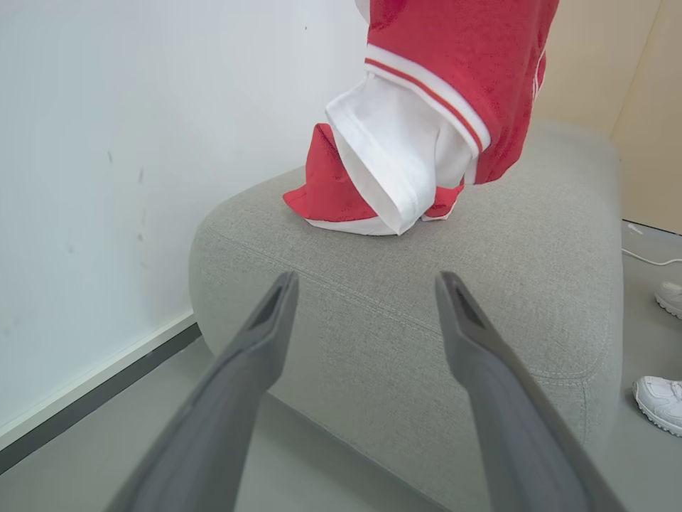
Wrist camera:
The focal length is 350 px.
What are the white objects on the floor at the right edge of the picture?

White shoes

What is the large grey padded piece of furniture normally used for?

It is normally used for sitting on.

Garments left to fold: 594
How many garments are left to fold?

There are 594 garments left to fold.

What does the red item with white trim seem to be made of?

It seems to be made of fabric.

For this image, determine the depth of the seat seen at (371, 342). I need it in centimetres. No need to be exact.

about 35 cm

